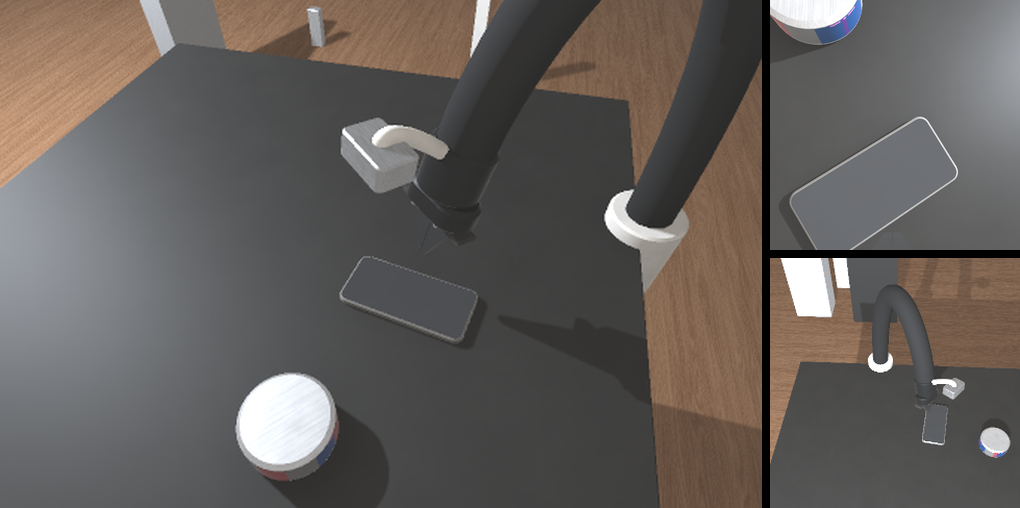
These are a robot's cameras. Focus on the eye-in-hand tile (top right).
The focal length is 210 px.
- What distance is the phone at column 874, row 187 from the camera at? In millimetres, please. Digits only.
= 184
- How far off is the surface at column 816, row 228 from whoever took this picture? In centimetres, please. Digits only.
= 17.6
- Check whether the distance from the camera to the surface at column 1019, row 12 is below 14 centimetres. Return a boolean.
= false
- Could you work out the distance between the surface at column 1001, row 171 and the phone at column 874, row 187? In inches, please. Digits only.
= 4.9
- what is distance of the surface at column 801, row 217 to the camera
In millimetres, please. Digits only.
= 176
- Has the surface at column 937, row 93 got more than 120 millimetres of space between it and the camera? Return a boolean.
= true
